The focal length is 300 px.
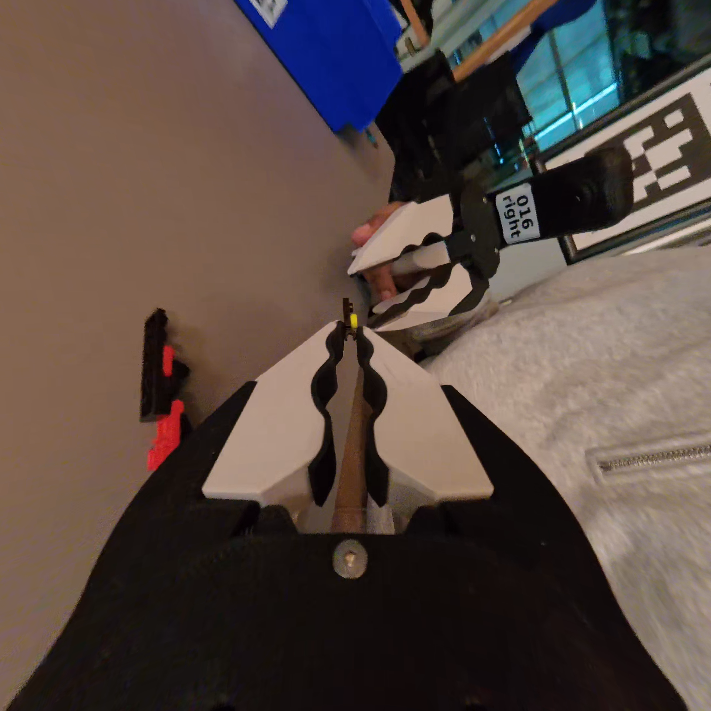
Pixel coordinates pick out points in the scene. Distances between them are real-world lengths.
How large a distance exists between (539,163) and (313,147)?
1.841 feet

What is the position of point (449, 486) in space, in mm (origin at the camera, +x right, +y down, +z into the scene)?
(21, 29, 66)

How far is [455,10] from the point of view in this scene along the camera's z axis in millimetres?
4361

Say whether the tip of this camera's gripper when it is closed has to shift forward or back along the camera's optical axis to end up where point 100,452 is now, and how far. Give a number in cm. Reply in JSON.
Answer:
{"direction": "back", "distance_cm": 3.7}

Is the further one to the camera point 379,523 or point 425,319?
point 379,523

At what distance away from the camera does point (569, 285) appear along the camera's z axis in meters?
0.312

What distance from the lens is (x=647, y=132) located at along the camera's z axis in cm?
54.1

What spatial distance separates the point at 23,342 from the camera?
10.9cm

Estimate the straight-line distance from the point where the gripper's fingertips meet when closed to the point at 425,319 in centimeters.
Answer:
5.6

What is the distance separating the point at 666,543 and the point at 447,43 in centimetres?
632.4

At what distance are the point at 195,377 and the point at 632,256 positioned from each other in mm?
413

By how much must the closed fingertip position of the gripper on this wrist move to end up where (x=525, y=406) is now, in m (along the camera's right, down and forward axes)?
(0.138, 0.056, 0.090)

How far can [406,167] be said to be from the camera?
222.0cm

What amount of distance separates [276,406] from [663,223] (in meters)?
0.790

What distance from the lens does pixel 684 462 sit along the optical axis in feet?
0.587

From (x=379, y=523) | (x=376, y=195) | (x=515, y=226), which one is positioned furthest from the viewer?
(x=376, y=195)

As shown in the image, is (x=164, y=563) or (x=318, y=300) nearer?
(x=164, y=563)

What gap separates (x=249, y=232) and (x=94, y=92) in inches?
3.89

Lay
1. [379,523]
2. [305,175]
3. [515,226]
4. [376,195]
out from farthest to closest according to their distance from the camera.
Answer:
1. [376,195]
2. [305,175]
3. [515,226]
4. [379,523]

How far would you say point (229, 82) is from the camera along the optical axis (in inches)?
9.96

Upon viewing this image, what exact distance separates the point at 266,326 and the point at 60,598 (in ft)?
0.480

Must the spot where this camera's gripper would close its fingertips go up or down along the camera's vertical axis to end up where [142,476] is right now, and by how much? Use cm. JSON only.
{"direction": "down", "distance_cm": 6.5}

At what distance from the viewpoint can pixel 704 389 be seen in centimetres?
19.5

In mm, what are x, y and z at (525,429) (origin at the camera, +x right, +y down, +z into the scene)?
(134, 58, 234)

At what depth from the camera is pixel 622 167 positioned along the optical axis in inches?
6.80

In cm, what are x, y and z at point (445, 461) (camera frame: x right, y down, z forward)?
(2.1, 2.5, 7.1)
